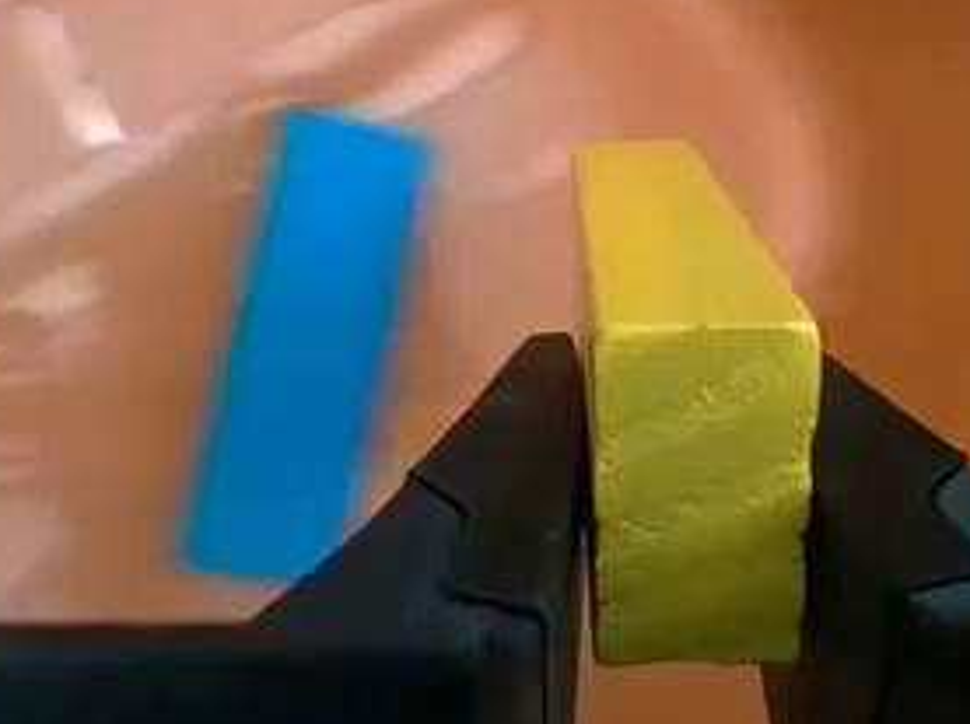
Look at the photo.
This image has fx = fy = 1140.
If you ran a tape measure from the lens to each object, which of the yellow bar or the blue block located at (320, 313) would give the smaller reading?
The yellow bar.

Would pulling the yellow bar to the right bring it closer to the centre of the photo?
No.

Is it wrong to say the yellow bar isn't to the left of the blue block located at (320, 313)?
No.

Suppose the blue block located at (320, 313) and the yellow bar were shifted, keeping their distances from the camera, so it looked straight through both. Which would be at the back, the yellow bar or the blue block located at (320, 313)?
The blue block.

